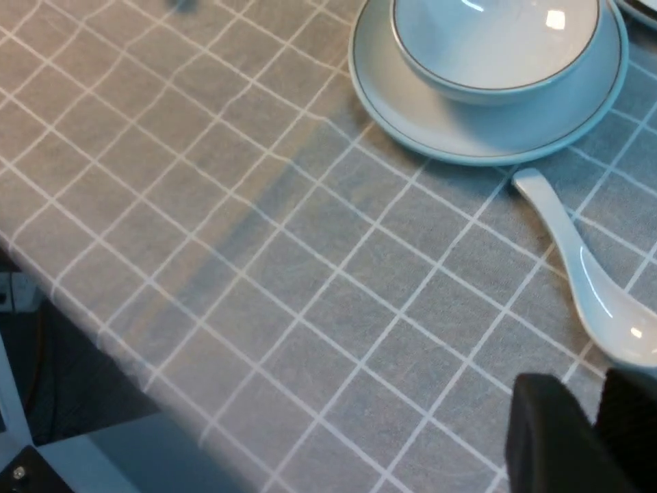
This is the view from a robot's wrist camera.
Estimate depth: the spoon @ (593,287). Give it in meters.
0.358 metres

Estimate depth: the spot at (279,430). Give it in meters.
0.358 metres

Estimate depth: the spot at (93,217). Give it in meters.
0.429 metres

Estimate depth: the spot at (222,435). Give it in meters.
0.362 metres

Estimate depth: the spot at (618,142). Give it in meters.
0.397 metres

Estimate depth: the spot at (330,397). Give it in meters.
0.361 metres

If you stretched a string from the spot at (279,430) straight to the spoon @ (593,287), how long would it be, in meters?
0.200 metres

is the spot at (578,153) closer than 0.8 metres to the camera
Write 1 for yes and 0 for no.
1

